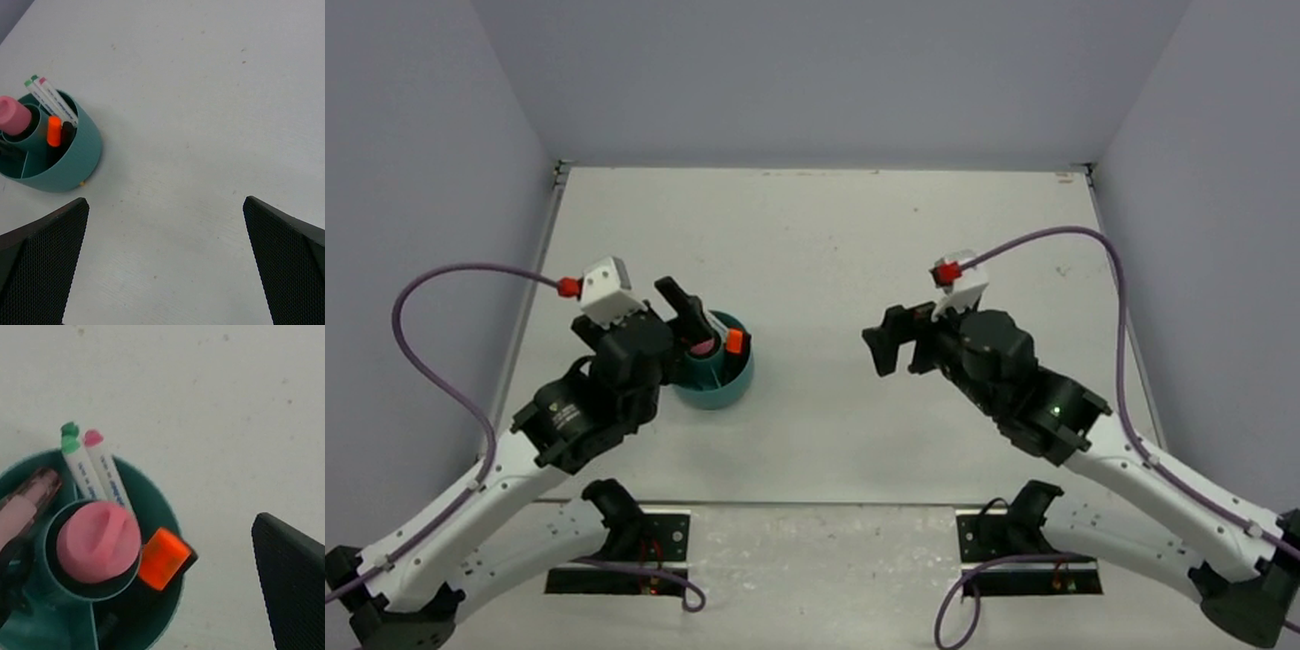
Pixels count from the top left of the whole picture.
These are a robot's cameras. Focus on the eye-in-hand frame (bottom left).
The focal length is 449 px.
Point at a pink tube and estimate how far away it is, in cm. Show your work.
Position in the image: (97, 540)
Edge pixels: (56, 556), (137, 528)
Size in the image = √((137 - 56)² + (556 - 528)²) = 86 px
True size ≈ 4.8 cm
Depth = focal length × true size / size in the image = 449 × 4.8 / 86 = 25.1 cm
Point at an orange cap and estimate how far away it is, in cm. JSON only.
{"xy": [163, 558], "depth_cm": 28.9}
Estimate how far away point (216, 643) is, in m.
0.41
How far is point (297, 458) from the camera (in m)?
0.51
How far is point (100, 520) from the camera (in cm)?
23.4
